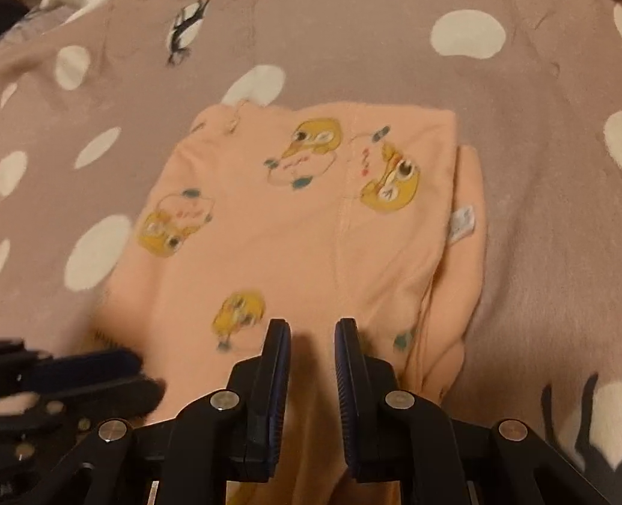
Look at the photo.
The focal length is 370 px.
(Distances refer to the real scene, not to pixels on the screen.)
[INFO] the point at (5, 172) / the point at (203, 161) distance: 42.9 cm.
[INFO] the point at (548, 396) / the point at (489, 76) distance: 23.1 cm.
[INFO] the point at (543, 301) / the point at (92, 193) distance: 36.5 cm.
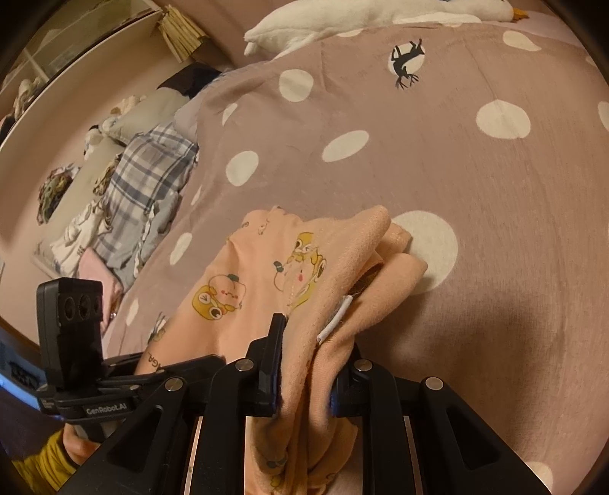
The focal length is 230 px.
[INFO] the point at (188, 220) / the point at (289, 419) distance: 44.7 cm.
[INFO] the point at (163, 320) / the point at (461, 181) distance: 39.5 cm.
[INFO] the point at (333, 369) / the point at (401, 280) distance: 5.1 cm.
